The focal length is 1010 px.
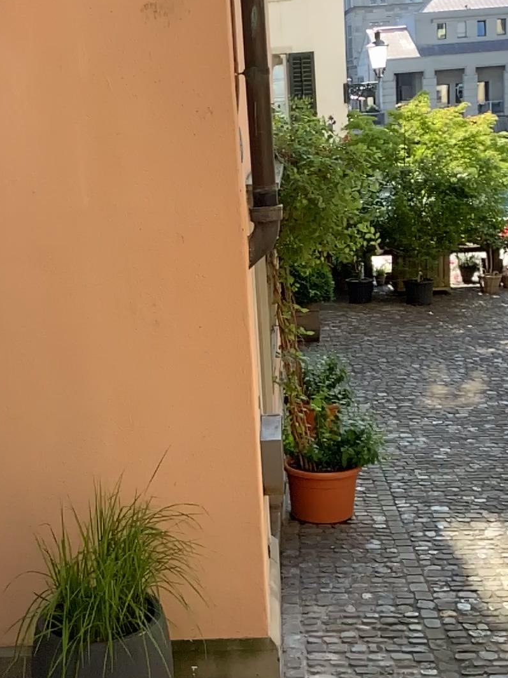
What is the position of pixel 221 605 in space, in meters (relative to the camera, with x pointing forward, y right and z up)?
(4.63, -0.15, -1.20)

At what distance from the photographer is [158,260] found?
426 centimetres

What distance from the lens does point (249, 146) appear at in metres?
4.29

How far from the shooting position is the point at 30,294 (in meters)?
4.34

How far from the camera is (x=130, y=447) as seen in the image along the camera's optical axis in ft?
14.6

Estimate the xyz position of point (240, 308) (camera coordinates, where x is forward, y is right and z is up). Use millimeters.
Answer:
(4252, -58, 128)

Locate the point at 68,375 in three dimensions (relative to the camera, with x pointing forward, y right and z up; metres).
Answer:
(4.41, -0.81, -0.16)

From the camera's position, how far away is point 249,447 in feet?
14.6

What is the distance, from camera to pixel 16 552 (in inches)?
181

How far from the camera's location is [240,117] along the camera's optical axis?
4.12 metres

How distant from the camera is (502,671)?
4.71m

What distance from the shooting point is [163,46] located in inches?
159
